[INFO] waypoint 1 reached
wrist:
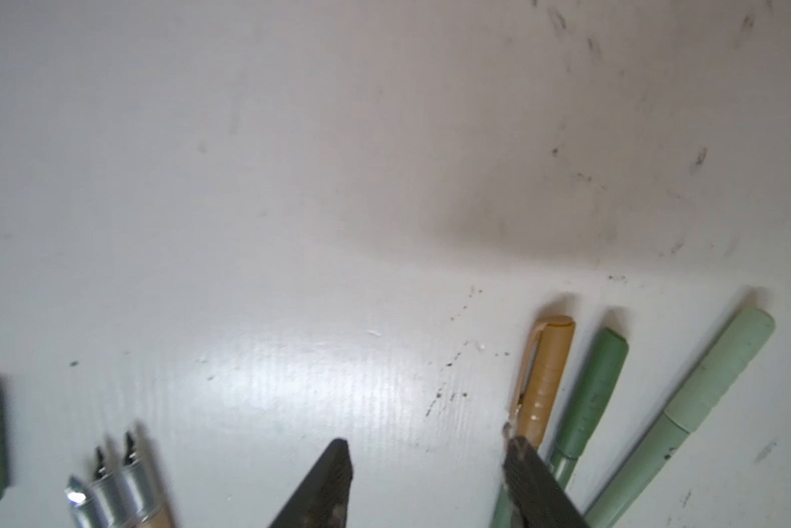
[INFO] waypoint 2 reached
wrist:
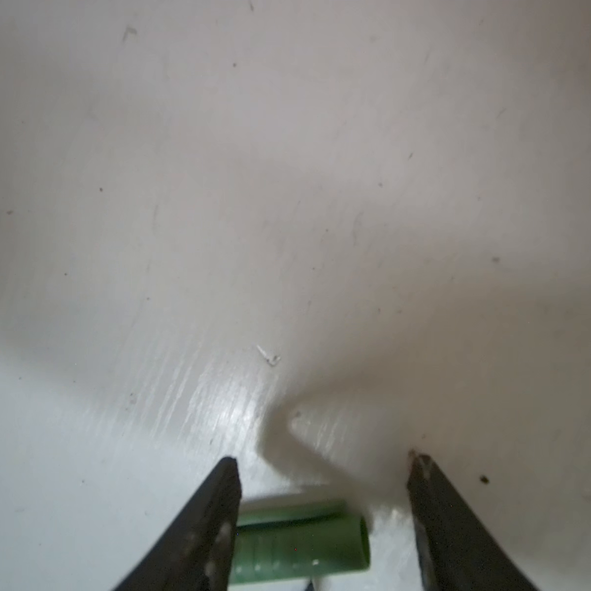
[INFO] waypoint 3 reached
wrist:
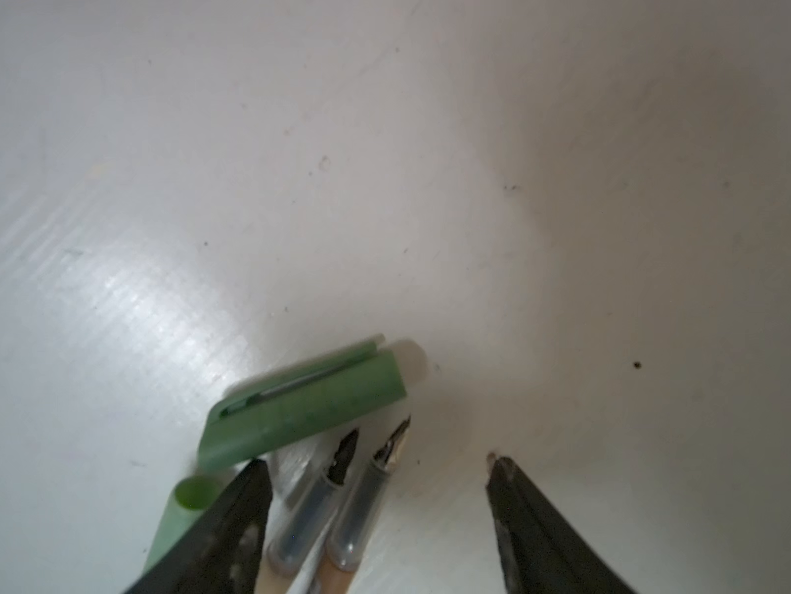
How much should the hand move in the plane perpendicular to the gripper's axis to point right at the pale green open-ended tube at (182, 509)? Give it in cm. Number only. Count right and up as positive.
(-5.3, -0.2)

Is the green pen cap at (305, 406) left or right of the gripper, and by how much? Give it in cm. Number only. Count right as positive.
-1.9

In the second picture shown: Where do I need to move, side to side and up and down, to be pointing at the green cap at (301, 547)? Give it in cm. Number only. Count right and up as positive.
(-0.6, -2.3)

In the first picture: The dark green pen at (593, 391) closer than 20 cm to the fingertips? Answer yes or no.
yes

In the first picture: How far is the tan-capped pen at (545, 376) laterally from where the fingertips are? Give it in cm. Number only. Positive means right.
5.2

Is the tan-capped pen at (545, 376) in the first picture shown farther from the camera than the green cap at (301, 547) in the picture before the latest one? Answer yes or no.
yes

